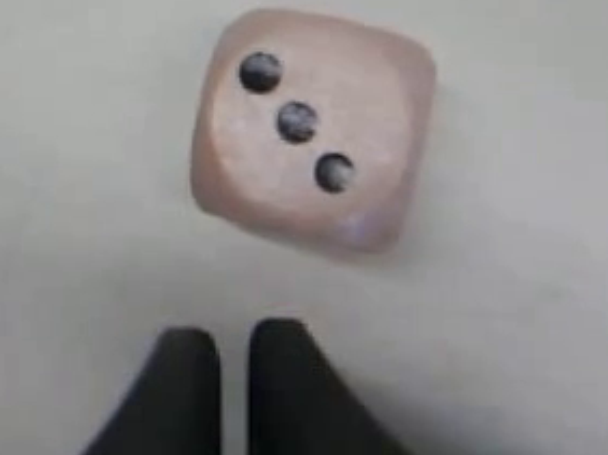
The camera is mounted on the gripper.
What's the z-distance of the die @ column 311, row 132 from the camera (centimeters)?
14.0 centimeters

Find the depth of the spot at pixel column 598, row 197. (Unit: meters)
0.166 meters

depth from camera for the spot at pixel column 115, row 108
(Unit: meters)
0.167 meters

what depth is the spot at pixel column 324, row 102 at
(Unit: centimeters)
14.1 centimeters

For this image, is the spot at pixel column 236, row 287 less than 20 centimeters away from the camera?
yes

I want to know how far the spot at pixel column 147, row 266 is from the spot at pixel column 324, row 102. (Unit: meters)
0.043 meters

